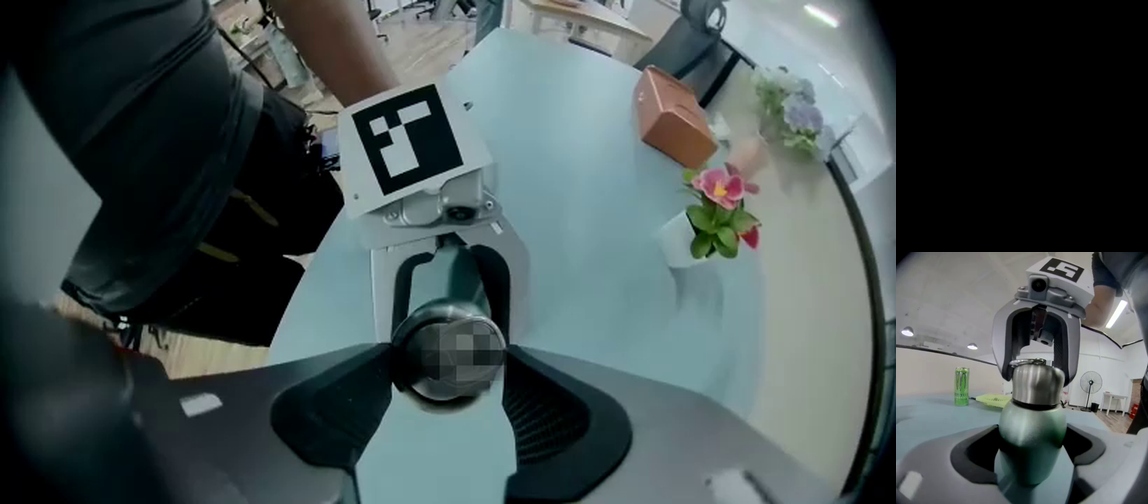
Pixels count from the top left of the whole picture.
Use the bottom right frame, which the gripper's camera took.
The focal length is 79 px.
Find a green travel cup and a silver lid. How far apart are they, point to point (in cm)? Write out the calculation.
Green travel cup: at (1032, 434), depth ≈ 7.2 cm
Silver lid: at (1037, 382), depth ≈ 7.2 cm
Gap in the image plane ≈ 5.1 cm
Depth gap = 7.2 − 7.2 = 0.0 cm
Distance = √(gap in the image plane² + depth gap²) = √(5.1² + 0.0²) = 5.1 cm
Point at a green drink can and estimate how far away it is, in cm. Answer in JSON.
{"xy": [961, 386], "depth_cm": 25.6}
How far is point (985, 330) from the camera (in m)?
3.736
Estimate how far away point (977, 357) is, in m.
5.202
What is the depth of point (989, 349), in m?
4.595
